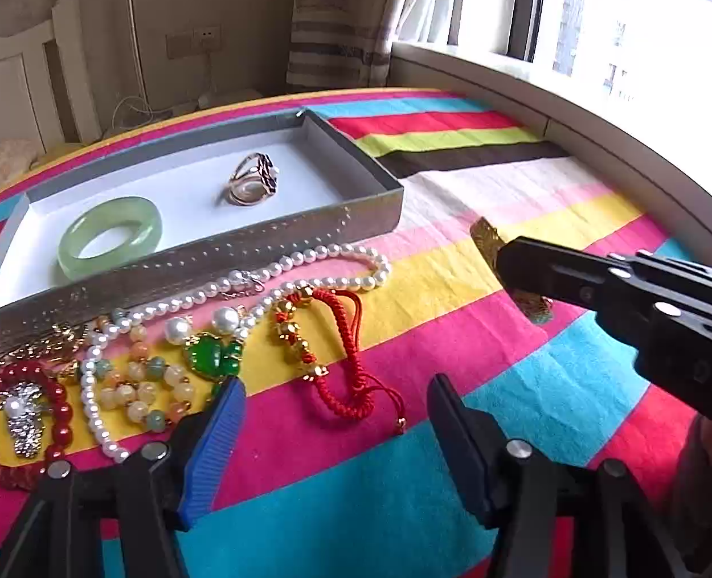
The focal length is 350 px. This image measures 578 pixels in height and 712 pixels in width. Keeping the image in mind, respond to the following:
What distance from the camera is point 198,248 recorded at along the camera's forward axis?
0.165 meters

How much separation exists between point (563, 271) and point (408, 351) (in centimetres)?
8.3

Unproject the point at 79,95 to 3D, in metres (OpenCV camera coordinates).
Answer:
(-0.805, -0.580, 0.675)

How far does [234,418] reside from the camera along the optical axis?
0.100m

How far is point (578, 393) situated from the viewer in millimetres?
151

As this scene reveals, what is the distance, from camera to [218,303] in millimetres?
177

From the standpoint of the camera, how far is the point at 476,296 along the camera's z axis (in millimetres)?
193

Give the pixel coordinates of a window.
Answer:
[651, 27]

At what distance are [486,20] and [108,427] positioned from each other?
3.466 feet

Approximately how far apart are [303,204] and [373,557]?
215 millimetres

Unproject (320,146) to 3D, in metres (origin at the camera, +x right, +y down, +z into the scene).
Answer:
(-0.030, -0.125, 0.291)

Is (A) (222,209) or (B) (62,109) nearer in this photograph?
(A) (222,209)

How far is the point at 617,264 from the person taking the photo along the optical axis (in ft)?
0.329

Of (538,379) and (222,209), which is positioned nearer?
(538,379)

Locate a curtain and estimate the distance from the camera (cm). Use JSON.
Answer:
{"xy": [338, 4], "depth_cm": 66.0}

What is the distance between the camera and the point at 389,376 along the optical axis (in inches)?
6.08

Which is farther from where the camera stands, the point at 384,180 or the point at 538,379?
the point at 384,180

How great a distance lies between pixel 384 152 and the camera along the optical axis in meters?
0.313

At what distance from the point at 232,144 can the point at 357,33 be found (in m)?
0.667

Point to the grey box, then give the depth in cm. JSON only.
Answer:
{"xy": [372, 206], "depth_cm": 20.2}
